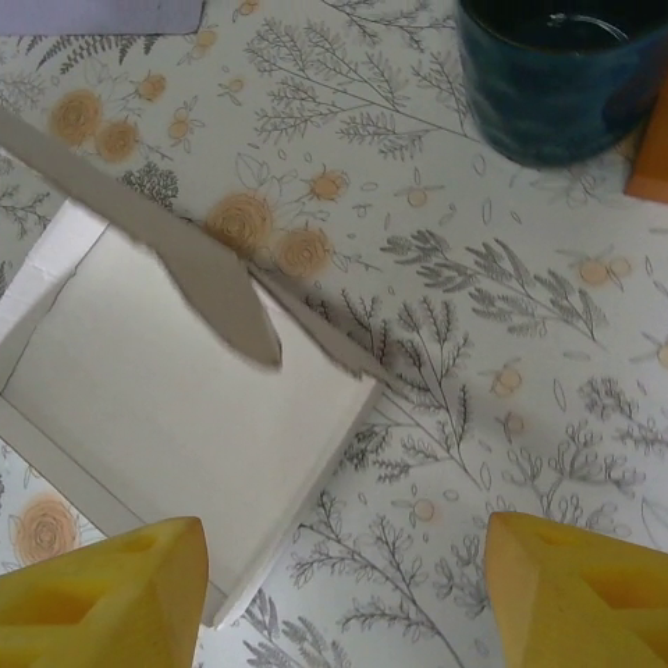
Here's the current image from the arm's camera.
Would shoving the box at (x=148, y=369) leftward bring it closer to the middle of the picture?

no

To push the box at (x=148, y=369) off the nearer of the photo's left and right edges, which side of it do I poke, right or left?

right

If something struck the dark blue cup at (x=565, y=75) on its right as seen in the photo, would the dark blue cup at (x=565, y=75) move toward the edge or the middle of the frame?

the middle

